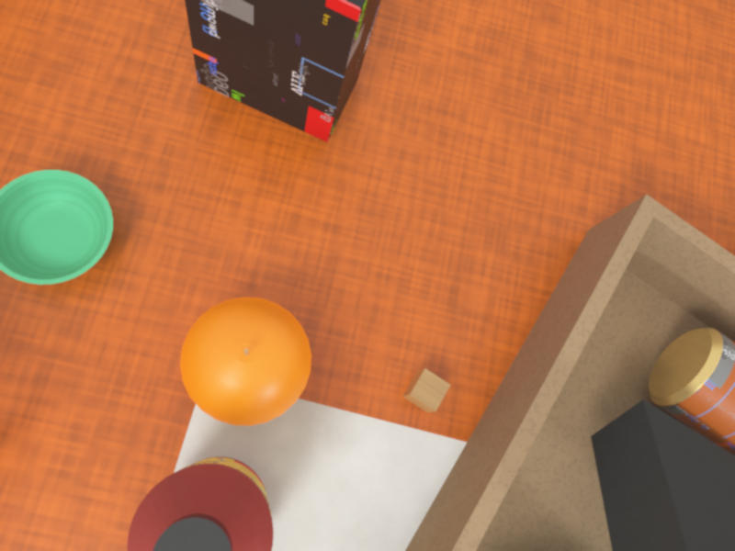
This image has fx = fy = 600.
Is the gap between the camera and the block seen at 426,390 smaller than 60 cm?
Yes.
Is the gap between the camera and the surface at 521,363 smaller than 30 cm?
No.
Is the gap between the camera and the surface at 621,144 smaller than 33 cm?
No.
Is the gap between the camera and the surface at 50,523 smaller than 16 cm?
No.
Is the gap between the camera and the surface at 234,15 smaller than 22 cm?
No.
